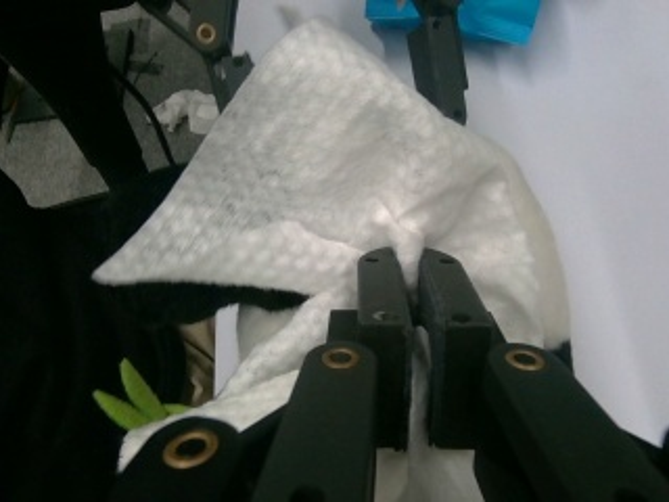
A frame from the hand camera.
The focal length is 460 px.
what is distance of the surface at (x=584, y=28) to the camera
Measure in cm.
31.1 centimetres.
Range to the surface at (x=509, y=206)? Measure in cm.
12.5 centimetres.
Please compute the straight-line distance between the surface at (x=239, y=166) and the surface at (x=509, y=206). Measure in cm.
7.5 centimetres.
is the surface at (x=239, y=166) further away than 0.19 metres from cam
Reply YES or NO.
NO.
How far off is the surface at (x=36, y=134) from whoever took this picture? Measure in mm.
1238 millimetres.
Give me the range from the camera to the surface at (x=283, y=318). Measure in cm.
12.5 centimetres.
